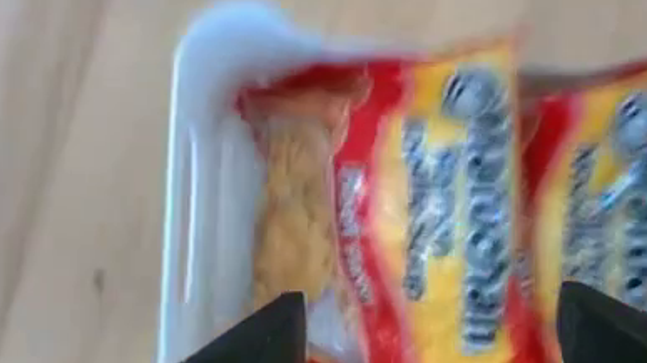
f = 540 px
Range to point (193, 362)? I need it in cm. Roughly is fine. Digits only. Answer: 7
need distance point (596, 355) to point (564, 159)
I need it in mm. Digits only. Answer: 111
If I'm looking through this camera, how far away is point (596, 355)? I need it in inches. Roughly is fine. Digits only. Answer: 3
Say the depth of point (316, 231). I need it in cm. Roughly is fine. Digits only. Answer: 20
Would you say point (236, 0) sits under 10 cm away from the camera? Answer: No
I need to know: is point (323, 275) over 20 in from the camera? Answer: No
